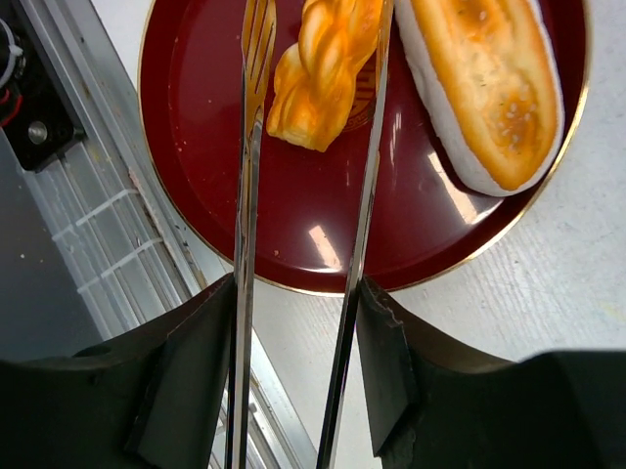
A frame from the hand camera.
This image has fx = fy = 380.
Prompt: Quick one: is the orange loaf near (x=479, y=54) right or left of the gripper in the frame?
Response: right

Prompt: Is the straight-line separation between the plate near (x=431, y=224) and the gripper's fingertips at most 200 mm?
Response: yep

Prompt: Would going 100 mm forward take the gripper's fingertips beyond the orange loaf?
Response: nope

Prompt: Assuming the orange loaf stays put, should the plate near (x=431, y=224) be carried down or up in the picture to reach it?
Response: up

